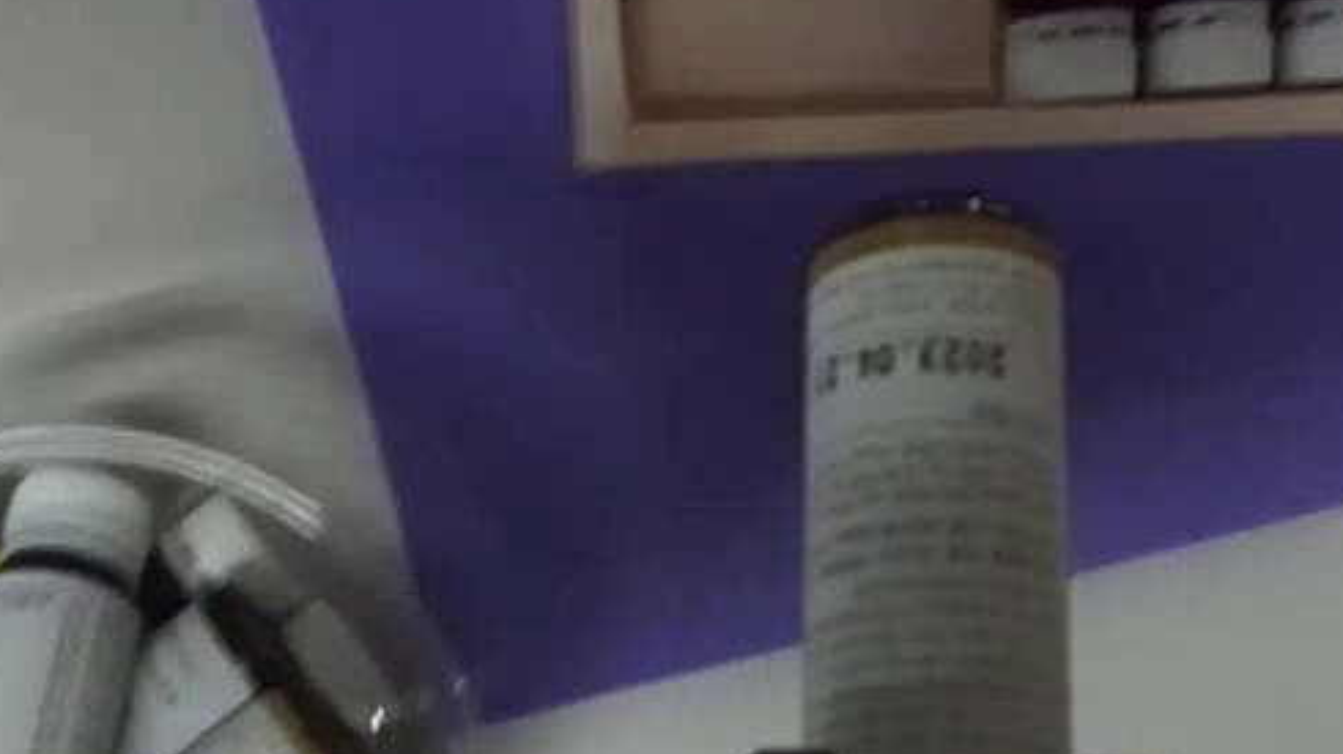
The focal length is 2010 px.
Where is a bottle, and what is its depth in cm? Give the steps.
Position in the image: (930, 308)
Edge pixels: (804, 630), (1067, 630)
Span in pixels = 1067 - 804 = 263 px
Real span ~ 2.3 cm
Distance = focal length * real span / span in pixels = 2010 * 2.3 / 263 = 17.6 cm
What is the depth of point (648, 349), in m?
0.355
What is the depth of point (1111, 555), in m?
0.374
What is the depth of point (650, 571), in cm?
36.3
